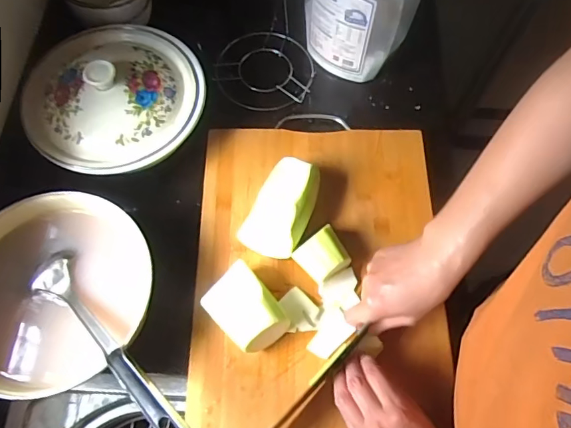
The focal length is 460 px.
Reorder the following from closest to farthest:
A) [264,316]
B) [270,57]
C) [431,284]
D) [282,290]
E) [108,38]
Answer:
[431,284], [264,316], [282,290], [108,38], [270,57]

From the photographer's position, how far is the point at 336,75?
693 millimetres

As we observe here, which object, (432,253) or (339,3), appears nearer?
(432,253)

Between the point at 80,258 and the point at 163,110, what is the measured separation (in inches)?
7.80

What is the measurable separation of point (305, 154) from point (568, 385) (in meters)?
0.42

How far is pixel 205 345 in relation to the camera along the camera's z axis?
1.687ft

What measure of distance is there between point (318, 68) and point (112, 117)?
0.32 metres

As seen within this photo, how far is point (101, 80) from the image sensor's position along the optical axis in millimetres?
537

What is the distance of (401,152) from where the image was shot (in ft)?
2.02

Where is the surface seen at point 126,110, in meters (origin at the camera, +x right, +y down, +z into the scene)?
(-0.186, -0.121, 0.545)

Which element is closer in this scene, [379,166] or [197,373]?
[197,373]

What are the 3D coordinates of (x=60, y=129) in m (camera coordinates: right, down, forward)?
(-0.264, -0.099, 0.546)

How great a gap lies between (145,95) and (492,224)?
1.344 feet

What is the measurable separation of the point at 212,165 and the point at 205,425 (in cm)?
30.2

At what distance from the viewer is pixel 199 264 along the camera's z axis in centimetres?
55.8

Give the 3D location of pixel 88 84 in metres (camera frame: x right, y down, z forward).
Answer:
(-0.229, -0.151, 0.541)

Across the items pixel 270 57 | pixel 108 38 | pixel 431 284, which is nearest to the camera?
pixel 431 284

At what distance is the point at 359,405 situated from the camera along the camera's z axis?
0.43 meters

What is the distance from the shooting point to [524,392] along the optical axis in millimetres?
306

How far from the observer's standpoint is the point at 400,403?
0.42 metres

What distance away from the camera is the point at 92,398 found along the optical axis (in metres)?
0.51

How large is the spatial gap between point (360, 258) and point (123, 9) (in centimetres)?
45.5

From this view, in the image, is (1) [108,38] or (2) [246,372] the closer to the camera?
(2) [246,372]
